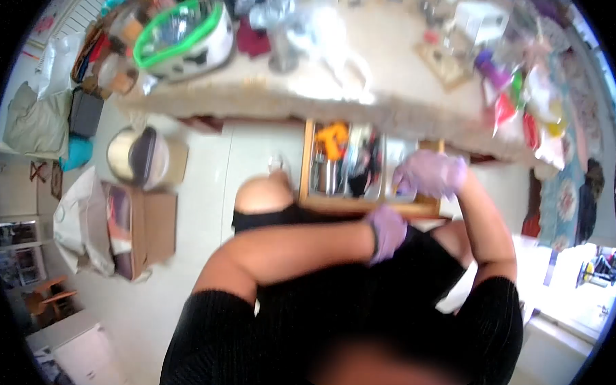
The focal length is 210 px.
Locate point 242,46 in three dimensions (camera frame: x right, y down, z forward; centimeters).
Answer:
(-11.9, -26.4, 30.0)

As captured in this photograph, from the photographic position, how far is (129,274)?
49.5cm

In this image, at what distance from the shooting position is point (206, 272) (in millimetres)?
253

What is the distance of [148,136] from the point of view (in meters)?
0.528

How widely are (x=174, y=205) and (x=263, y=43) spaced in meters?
0.794

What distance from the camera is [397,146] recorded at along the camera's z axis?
23.59 inches

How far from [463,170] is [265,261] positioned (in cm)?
32.1

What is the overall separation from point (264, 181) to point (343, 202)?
228 mm

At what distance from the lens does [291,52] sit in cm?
30.2

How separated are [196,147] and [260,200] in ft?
2.218

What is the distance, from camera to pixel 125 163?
1.604 ft

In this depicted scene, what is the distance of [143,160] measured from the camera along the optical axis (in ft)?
1.772

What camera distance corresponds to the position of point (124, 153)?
478mm

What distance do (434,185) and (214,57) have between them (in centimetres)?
41.1

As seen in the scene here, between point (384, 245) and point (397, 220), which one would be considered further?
point (397, 220)

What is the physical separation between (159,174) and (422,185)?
816 mm

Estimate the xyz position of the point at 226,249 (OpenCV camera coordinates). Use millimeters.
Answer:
(-119, 84, 284)

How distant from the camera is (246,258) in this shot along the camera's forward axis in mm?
276

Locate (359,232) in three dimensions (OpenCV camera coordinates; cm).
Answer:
(7.4, 5.9, 29.6)
